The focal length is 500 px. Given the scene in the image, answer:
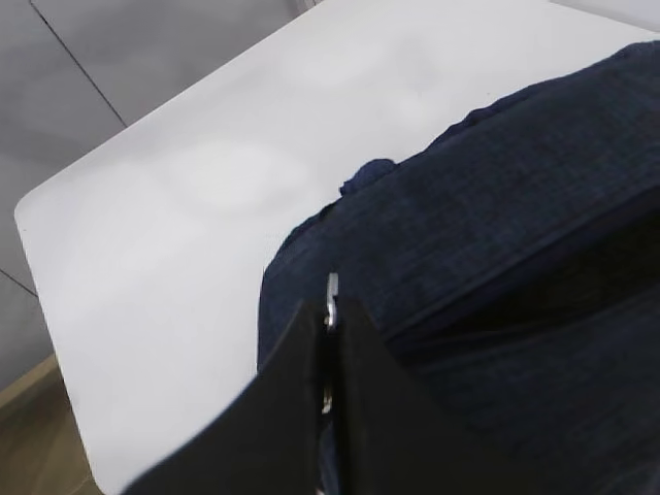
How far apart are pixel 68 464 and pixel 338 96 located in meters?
1.057

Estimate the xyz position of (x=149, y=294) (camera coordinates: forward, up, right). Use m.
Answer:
(0.466, -0.060, -0.168)

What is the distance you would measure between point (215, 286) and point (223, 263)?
25 mm

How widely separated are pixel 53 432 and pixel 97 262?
0.922 meters

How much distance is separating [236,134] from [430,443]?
56.2cm

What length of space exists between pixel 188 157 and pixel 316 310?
520mm

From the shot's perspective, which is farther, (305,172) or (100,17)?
(100,17)

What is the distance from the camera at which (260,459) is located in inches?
2.45

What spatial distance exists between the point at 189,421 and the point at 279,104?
0.377m

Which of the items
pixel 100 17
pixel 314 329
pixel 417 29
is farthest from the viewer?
pixel 100 17

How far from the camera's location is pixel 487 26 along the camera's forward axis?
0.582 meters

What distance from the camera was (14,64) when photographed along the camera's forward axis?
3.055 ft

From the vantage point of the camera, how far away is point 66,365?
44.2cm

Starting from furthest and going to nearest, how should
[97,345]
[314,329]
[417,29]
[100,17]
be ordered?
[100,17] > [417,29] > [97,345] > [314,329]

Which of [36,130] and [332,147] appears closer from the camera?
[332,147]

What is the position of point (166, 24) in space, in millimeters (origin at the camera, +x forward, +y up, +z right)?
(997, 400, -324)

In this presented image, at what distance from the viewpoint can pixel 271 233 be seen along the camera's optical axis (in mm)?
468

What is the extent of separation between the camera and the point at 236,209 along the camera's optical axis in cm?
50.6

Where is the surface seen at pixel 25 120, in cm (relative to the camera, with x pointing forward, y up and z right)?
(99.4, 21.2, -59.9)

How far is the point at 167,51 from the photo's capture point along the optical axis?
40.52 inches

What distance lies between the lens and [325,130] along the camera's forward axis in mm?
548

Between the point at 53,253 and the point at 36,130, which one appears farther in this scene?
the point at 36,130

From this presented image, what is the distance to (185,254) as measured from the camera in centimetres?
48.7
